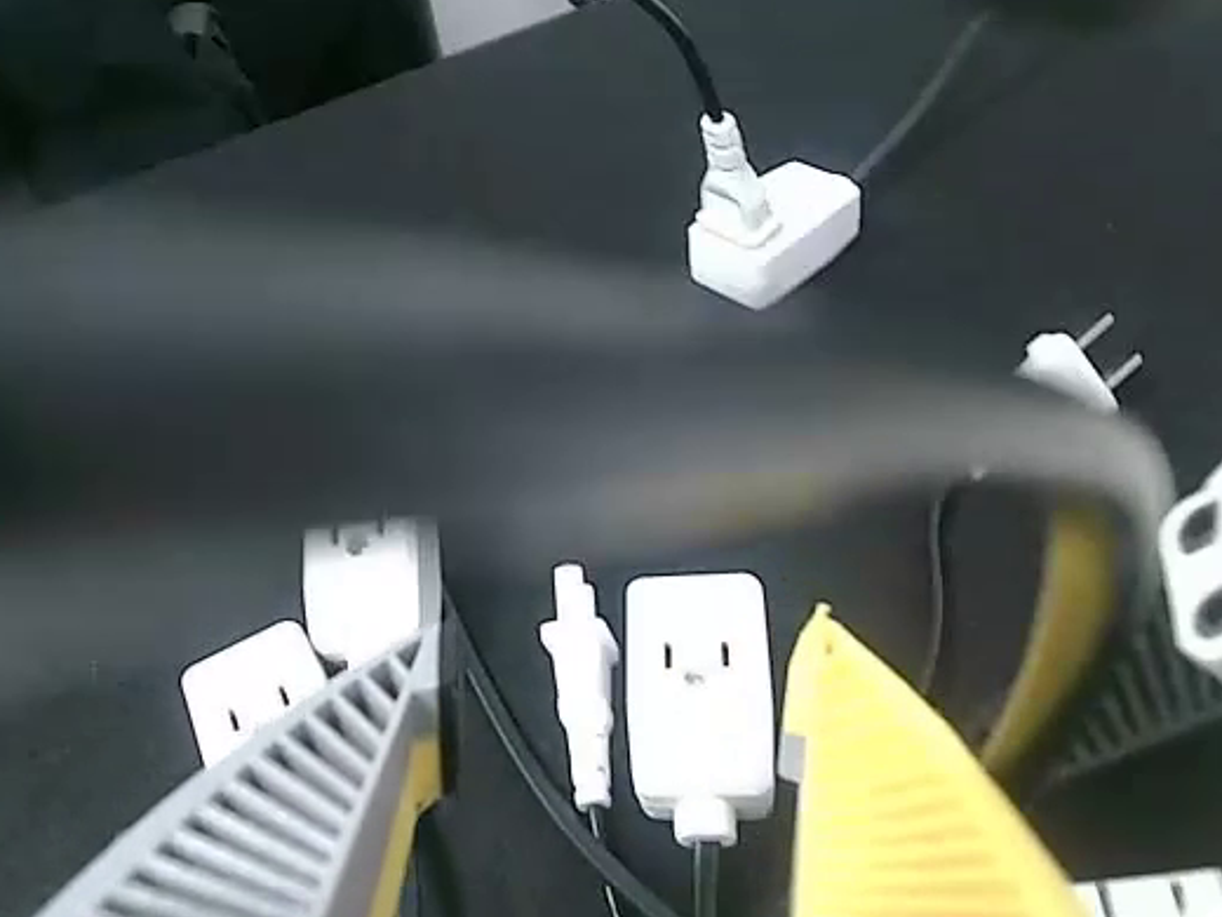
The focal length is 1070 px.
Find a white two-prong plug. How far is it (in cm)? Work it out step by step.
Pixel: (581, 671)
Opposite edges: (563, 564), (610, 792)
Size in the image = sqrt((610 - 563)^2 + (792 - 564)^2) = 233 px
Real size: about 5.0 cm
Distance = focal length * real size / size in the image = 1070 * 5.0 / 233 = 23.0 cm
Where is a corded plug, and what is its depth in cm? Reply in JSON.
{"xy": [720, 156], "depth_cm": 28.6}
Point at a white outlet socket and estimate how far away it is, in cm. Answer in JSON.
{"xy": [699, 685], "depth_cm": 22.1}
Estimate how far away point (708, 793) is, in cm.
21.0
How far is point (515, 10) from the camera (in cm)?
145.8
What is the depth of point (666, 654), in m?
0.23
